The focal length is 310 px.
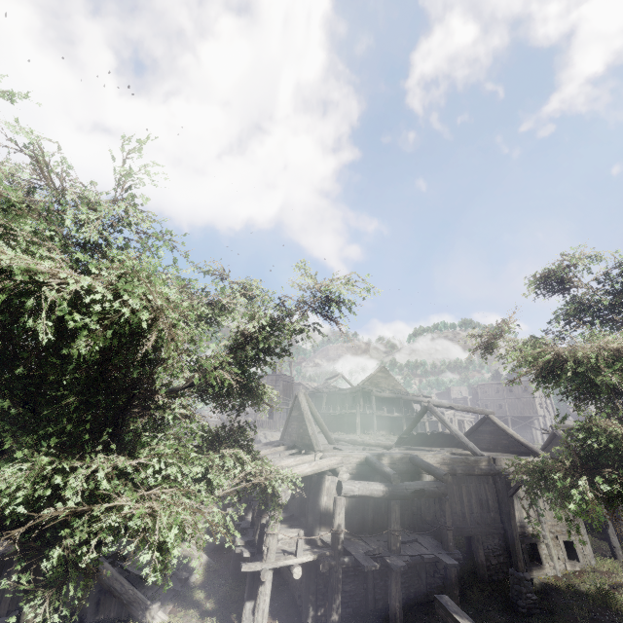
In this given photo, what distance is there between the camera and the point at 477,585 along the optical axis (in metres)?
13.8

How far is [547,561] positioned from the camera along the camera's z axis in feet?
49.4

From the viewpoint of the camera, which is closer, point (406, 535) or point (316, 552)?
point (316, 552)

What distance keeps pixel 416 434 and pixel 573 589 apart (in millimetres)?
10833

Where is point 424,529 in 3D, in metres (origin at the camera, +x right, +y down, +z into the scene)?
(5.09, 9.76, 13.97)

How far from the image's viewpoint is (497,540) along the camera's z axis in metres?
14.7

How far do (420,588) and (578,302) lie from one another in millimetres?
12950

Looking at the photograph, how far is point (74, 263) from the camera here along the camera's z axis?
4.31 metres

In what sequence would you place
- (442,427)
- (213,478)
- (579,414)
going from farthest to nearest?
(442,427)
(213,478)
(579,414)

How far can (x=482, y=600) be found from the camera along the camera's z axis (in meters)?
12.8

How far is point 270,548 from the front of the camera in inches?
408

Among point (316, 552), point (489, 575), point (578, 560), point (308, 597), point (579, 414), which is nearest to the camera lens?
point (579, 414)

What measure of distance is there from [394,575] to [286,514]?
5636 millimetres

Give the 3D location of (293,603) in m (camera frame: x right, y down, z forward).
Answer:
(-0.74, 11.94, 12.76)

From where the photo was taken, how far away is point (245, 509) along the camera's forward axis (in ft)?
52.8

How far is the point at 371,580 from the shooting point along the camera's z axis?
1259 cm

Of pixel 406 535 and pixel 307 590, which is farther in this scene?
pixel 406 535

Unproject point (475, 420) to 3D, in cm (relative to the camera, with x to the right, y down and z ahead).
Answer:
(4143, 2742, 7869)

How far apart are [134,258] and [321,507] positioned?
13.3 metres

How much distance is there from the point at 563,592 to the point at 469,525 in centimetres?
419

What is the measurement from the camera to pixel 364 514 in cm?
1350

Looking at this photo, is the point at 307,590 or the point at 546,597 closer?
the point at 307,590

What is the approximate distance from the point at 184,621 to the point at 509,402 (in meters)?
57.7
